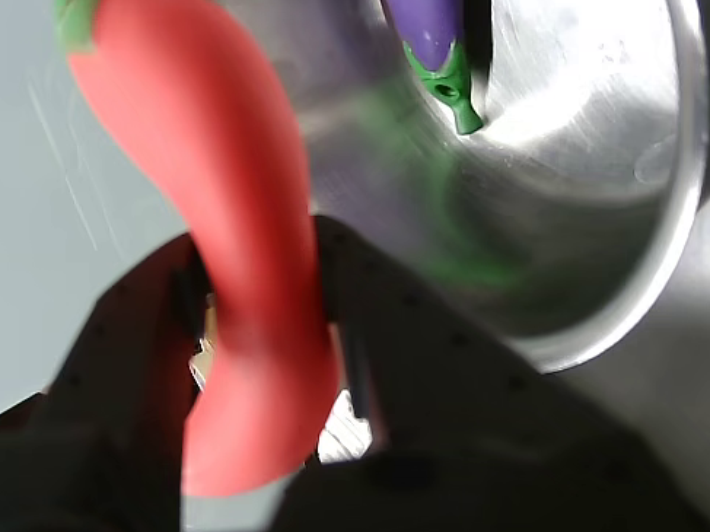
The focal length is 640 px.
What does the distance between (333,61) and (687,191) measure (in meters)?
0.197

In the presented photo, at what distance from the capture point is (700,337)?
23.0 centimetres

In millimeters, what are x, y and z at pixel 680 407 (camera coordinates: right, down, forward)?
(153, 64, 255)

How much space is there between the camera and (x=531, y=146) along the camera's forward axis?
257mm

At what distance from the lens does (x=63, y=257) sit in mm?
471

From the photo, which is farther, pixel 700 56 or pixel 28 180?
pixel 28 180

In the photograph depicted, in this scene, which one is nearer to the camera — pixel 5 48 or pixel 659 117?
pixel 659 117

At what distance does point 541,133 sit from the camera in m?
0.249

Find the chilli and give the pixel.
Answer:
(229, 258)

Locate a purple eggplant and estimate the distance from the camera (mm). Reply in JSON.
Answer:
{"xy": [426, 0], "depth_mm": 228}

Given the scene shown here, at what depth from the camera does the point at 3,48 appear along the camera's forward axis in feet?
1.198

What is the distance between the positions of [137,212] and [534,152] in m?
0.352

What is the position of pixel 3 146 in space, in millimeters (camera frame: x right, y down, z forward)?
(-257, -91, 398)

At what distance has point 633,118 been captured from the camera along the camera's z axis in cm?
20.9

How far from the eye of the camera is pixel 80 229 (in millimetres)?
471

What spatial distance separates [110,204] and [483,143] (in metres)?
0.327

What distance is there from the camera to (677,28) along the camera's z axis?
0.084 metres

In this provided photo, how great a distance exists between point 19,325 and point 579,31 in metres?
0.472

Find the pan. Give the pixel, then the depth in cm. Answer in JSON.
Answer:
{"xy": [607, 155], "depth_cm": 22.6}

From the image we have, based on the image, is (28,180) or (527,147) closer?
(527,147)
